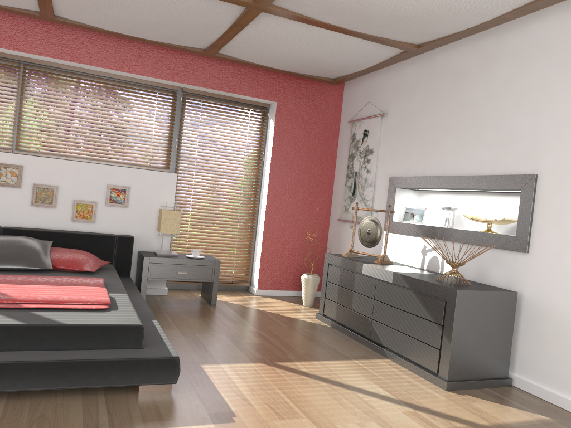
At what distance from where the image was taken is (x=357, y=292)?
4.00 m

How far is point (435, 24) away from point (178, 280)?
2.96 m

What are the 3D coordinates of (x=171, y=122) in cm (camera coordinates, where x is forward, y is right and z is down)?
(512, -118, -95)

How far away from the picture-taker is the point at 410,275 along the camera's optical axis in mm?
3488

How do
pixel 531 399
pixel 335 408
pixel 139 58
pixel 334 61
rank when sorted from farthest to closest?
pixel 139 58
pixel 334 61
pixel 531 399
pixel 335 408

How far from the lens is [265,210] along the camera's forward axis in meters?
5.35

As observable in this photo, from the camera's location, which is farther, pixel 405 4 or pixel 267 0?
pixel 267 0

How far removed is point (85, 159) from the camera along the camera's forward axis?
4.80 metres

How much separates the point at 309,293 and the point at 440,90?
90.3 inches

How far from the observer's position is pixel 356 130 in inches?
208

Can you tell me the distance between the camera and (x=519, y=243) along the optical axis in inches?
128

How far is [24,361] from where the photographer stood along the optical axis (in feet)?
7.25

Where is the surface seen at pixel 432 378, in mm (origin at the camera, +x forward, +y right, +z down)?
(3067, 911, 1022)

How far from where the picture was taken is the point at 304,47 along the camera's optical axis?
4.11m

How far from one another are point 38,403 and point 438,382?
7.21 ft

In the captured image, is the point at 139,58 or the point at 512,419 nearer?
the point at 512,419

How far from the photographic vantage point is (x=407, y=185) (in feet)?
14.4

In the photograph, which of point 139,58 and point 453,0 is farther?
point 139,58

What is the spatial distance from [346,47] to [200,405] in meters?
2.99

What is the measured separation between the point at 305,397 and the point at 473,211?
2.21m

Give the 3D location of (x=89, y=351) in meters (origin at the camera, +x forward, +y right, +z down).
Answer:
(2.42, -0.96, 0.67)

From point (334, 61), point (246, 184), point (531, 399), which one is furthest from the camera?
point (246, 184)

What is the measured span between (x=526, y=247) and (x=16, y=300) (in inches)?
120
